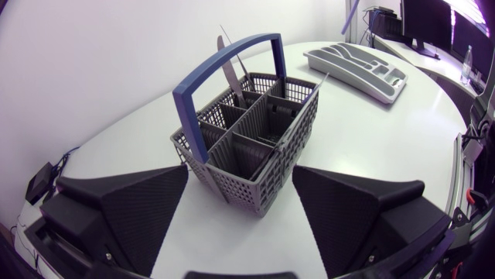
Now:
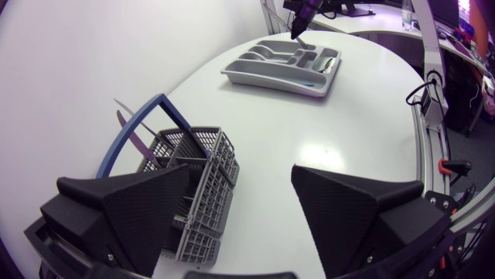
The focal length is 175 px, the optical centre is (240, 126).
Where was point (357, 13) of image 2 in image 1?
[425, 52]
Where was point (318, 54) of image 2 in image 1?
[389, 71]
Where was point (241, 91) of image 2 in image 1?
[317, 76]
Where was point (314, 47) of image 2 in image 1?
[387, 64]
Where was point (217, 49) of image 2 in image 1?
[296, 38]
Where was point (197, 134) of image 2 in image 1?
[290, 85]
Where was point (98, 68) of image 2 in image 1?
[187, 8]
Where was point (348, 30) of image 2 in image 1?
[414, 63]
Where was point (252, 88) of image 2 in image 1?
[328, 77]
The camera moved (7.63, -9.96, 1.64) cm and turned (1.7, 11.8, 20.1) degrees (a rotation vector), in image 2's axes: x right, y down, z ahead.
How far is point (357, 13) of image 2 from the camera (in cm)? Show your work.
In image 1: (425, 52)
Lens distortion: too large to triangulate
Estimated depth ≈ 90.7 cm
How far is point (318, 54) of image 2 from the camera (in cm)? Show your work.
In image 1: (389, 71)
Lens distortion: too large to triangulate
Estimated depth ≈ 52.5 cm
